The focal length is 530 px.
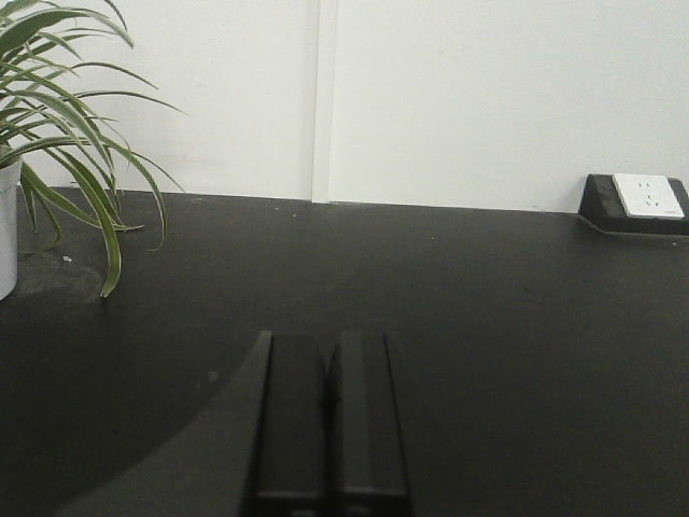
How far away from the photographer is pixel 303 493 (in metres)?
0.074

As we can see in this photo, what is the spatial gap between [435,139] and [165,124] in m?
0.419

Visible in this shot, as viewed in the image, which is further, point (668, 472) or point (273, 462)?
point (668, 472)

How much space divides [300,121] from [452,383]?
0.519 meters

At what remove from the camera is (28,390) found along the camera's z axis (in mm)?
383

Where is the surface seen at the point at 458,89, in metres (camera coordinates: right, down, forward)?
(0.190, -0.224, 0.811)

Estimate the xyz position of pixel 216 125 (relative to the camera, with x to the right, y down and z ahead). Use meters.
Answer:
(-0.178, -0.172, 0.820)

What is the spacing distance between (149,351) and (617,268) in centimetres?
55.4

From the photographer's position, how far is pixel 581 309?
0.553m

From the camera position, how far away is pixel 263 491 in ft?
0.242

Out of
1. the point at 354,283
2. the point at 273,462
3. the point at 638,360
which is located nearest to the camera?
the point at 273,462

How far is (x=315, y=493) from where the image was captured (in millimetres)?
74

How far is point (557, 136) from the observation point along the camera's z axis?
0.838m

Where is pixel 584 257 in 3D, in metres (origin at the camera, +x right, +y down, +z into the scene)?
(0.324, 0.027, 0.691)

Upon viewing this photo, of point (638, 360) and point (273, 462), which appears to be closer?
point (273, 462)

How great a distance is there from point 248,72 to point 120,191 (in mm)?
276

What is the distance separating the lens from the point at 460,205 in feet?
2.872

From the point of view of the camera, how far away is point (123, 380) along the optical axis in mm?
399

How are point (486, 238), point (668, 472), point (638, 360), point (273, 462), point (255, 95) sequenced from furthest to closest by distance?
point (255, 95)
point (486, 238)
point (638, 360)
point (668, 472)
point (273, 462)

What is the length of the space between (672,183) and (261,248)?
25.76 inches

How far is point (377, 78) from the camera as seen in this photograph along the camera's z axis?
0.803 meters

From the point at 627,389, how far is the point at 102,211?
1.682 ft
